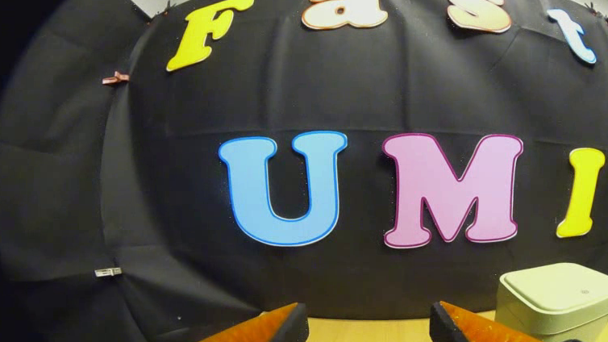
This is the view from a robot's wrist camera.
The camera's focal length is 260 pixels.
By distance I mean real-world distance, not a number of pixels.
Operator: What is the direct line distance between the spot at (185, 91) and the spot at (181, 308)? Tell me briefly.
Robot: Close to 0.740 m.
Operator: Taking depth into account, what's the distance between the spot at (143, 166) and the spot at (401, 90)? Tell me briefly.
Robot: Straight line: 0.748 m.
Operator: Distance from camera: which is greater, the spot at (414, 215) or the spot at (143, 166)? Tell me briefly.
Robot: I think the spot at (143, 166).
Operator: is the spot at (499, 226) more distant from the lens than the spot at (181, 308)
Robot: No.
